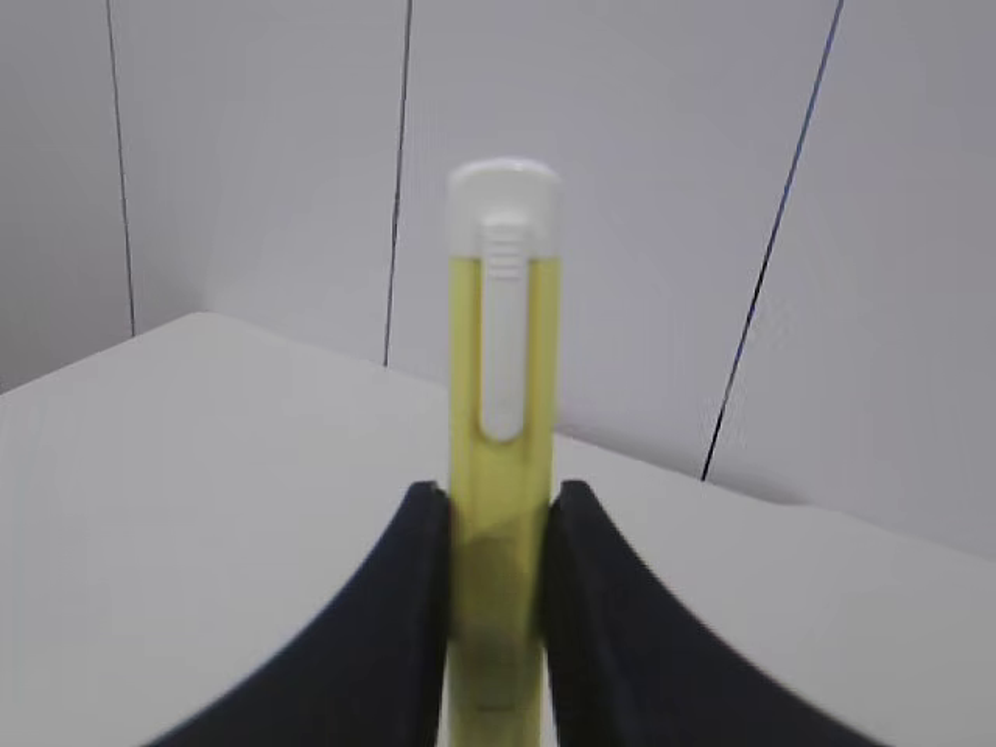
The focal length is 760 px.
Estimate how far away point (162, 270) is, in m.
1.05
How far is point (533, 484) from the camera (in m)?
0.11
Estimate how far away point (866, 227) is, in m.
0.69
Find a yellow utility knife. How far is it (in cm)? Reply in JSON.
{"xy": [503, 203], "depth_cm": 9.7}
